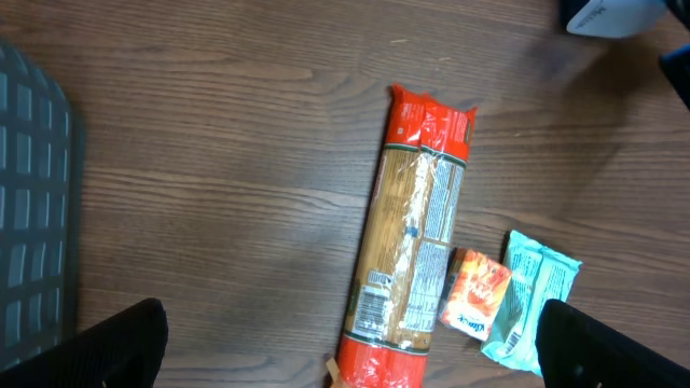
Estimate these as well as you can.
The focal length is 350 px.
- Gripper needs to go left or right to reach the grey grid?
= left
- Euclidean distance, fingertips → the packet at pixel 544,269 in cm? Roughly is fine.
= 32
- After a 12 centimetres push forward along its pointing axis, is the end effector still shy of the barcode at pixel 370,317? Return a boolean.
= True
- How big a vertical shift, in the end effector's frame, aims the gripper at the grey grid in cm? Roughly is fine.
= 2 up
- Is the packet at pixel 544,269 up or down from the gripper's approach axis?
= down
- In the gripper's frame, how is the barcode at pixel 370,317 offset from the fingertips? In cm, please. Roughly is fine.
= 2 to the right, 17 down, 16 forward
